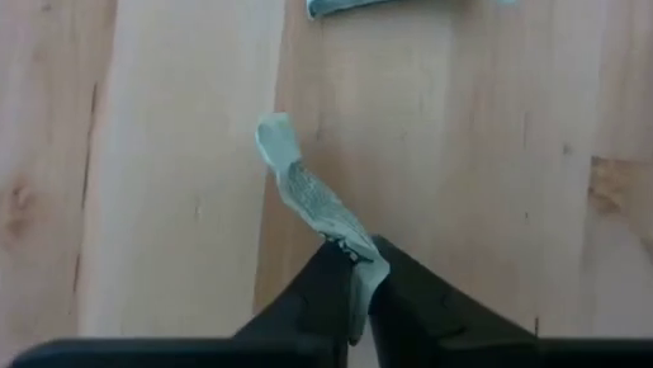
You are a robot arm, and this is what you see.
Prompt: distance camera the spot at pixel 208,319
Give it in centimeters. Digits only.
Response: 10.8

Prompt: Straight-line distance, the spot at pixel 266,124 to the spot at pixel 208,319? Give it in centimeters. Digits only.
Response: 5.3

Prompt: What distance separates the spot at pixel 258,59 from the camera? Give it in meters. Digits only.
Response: 0.107

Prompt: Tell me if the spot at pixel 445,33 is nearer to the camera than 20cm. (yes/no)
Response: Yes

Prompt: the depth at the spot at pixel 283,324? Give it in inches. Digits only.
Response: 2.4

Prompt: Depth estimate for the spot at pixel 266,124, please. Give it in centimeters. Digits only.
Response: 10.5

